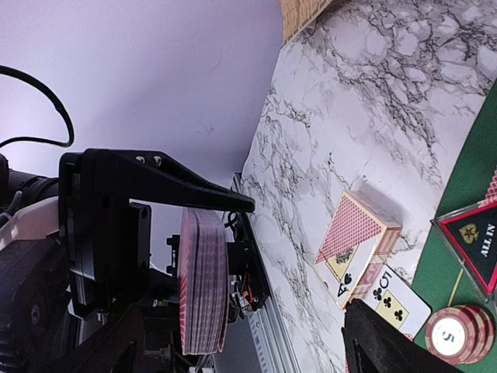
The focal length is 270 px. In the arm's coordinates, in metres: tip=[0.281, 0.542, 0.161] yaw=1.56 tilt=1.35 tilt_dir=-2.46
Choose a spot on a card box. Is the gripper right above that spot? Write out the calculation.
Card box: at (361, 236)
Where the gripper would land: (244, 319)
Gap right in the picture ≈ -0.061 m (measured parallel to the ground, though from here the point appears right of the landing spot)
Gap up in the picture ≈ 0.049 m
Picture right, in the arm's axes = (cos(yaw), sin(yaw)) = (cos(1.56), sin(1.56)) = (0.011, 1.000)
Picture up, in the arm's axes = (-sin(yaw), cos(yaw)) = (-1.000, 0.011)
Move = gap right * picture right + gap up * picture up = -0.061 * (0.011, 1.000) + 0.049 * (-1.000, 0.011) = (-0.050, -0.060) m
Goal = tip + move = (0.281, 0.542) + (-0.050, -0.060) = (0.231, 0.482) m
Distance to move = sqrt((-0.050)^2 + (-0.060)^2) = 0.078 m
Lined up (within 0.02 m)? 0.078 >= 0.02, so no
